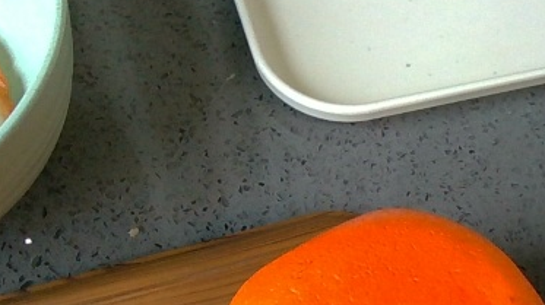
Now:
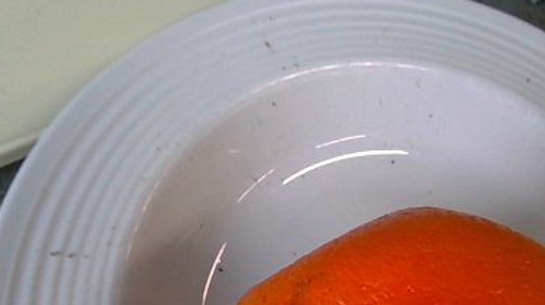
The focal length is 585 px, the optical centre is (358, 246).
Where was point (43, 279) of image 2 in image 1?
out of view
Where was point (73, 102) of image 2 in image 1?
out of view
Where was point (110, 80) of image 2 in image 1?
out of view
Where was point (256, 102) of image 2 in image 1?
out of view
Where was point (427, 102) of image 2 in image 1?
out of view
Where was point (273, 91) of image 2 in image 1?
out of view
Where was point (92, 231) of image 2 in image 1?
out of view
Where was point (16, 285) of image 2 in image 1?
out of view
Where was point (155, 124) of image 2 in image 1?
out of view
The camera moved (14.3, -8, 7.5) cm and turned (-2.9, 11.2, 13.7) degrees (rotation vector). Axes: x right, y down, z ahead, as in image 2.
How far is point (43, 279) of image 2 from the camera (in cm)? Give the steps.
Same point in image 1: out of view, so can't triangulate
Depth by eye ≈ 13.1 cm
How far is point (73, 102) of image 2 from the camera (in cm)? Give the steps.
Same point in image 1: out of view, so can't triangulate
Depth by eye ≈ 14.7 cm
